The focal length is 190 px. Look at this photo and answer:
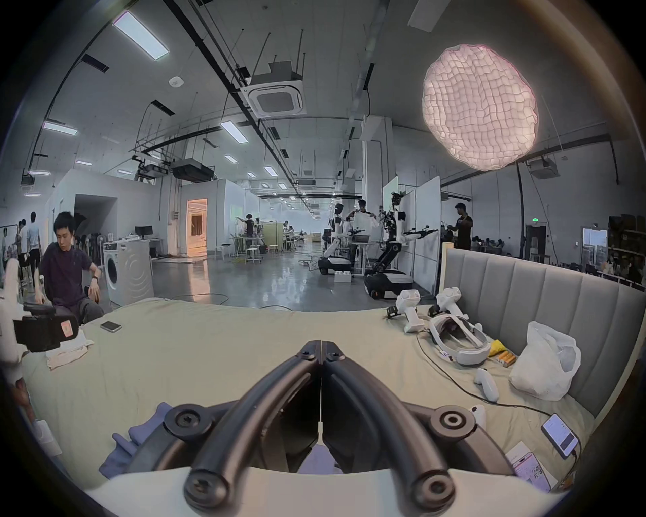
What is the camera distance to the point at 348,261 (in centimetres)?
405.6

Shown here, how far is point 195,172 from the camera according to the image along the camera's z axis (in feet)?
17.488

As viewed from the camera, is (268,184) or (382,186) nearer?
(382,186)

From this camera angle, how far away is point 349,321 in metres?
0.885

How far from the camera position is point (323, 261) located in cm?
410.7

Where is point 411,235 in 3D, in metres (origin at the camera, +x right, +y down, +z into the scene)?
(1.209, -0.321, 2.426)

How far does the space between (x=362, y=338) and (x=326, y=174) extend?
7557mm

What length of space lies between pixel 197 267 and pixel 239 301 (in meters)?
3.047

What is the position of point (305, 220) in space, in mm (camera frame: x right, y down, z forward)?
(-650, -1376, 6823)

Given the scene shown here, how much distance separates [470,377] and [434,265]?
2.393m

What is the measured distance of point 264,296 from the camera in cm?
271.6

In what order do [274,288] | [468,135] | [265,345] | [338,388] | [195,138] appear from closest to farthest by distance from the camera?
[338,388]
[265,345]
[468,135]
[274,288]
[195,138]

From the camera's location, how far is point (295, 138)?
6.101 metres

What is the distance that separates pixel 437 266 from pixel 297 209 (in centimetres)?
540.6

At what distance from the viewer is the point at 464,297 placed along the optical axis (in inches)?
31.08

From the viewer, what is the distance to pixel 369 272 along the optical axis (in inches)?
110.09

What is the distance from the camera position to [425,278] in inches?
109.34

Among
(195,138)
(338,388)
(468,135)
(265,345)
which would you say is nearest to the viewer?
(338,388)

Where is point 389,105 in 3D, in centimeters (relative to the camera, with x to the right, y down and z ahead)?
(194.5, -452.0, 424.2)

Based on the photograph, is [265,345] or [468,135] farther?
[468,135]

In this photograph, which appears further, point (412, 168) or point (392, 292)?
point (412, 168)

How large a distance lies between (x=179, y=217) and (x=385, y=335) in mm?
8117

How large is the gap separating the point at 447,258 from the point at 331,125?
646.4 centimetres
